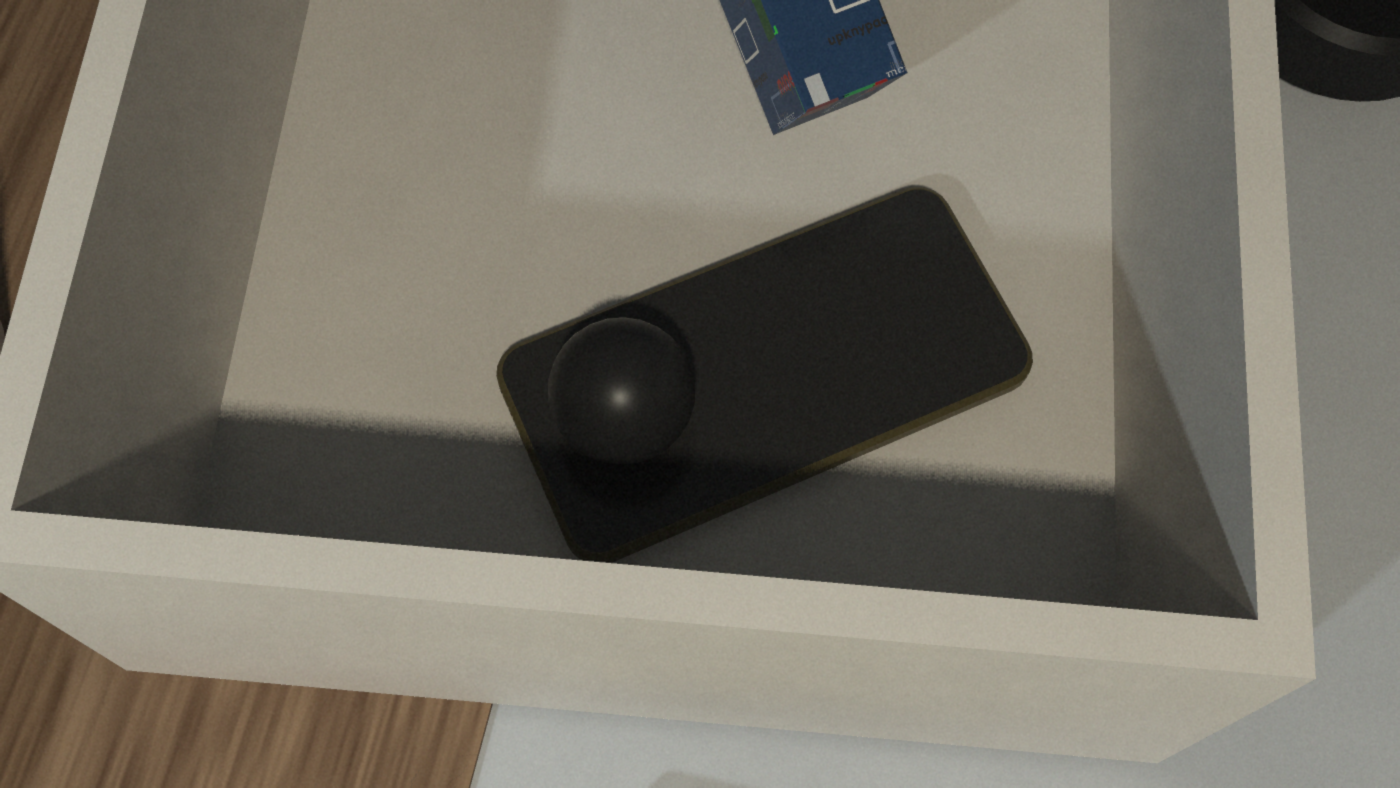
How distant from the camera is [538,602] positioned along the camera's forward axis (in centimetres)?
33.8

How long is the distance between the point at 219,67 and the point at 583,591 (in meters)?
0.213

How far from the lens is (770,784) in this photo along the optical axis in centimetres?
44.4

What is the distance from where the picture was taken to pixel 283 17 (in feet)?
1.668

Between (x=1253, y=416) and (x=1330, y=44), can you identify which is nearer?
(x=1253, y=416)

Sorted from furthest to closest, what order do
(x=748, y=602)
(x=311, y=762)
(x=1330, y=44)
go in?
(x=1330, y=44) → (x=311, y=762) → (x=748, y=602)

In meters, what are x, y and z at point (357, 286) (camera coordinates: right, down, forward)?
(-0.110, -0.034, 0.495)

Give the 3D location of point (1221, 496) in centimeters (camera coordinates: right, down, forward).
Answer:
(12.5, 2.5, 37.0)

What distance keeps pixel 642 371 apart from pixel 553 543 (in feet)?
0.219

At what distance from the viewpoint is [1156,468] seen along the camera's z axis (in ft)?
1.406

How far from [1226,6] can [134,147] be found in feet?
0.929

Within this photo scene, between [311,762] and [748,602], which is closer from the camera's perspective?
[748,602]

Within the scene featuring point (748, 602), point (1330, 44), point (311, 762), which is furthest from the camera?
point (1330, 44)

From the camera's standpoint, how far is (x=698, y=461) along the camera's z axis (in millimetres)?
466

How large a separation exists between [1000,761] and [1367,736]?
10.8 cm

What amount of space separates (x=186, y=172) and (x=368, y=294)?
0.255ft

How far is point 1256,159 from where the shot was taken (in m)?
0.381

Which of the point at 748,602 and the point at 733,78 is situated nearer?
the point at 748,602

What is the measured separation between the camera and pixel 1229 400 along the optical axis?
370mm

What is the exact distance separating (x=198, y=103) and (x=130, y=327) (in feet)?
0.243

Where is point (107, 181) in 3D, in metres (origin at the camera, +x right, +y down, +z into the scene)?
(-0.146, -0.052, 0.381)

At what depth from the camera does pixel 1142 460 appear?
0.444m

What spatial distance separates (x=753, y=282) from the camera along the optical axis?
0.488m
